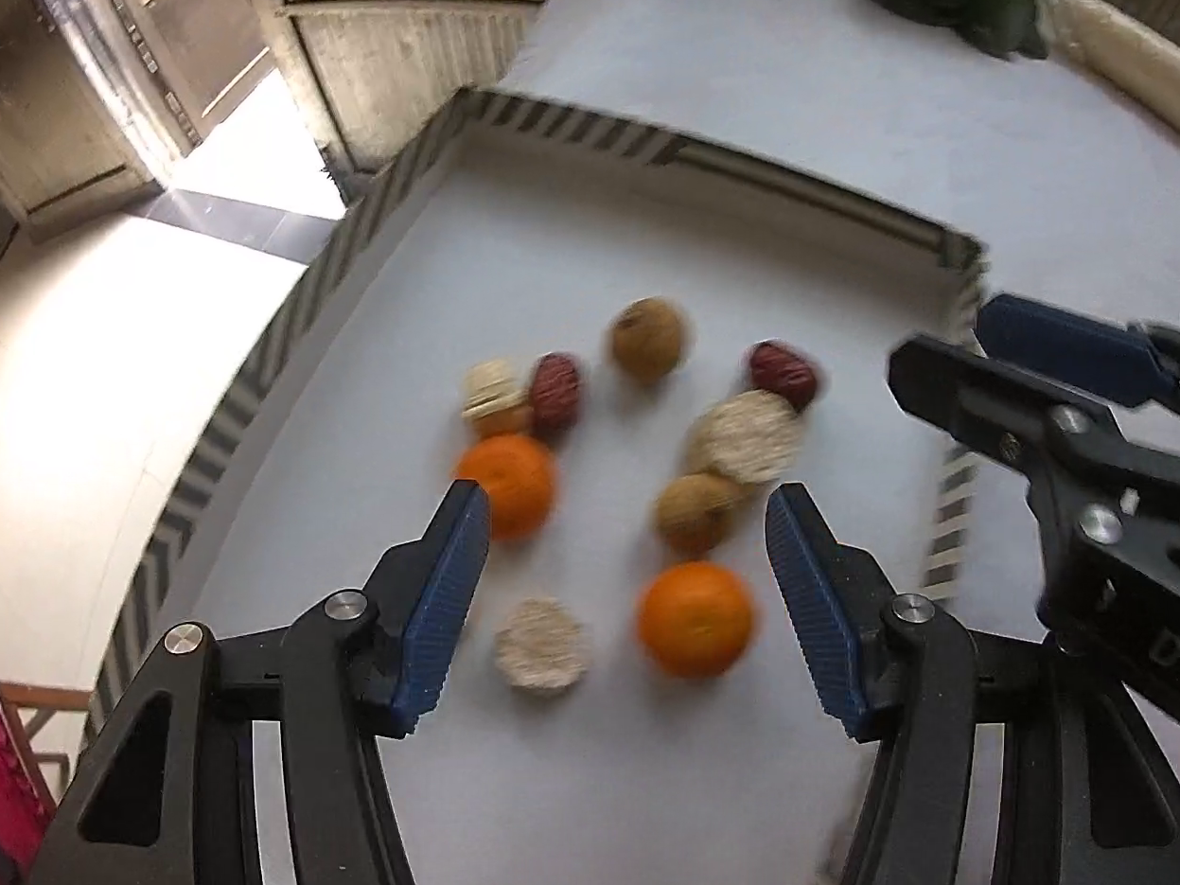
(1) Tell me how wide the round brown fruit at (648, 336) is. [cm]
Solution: 2.8 cm
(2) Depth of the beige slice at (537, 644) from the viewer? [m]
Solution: 0.141 m
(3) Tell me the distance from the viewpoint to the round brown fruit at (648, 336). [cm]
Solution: 17.9 cm
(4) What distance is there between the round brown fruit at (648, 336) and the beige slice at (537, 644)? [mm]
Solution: 96 mm
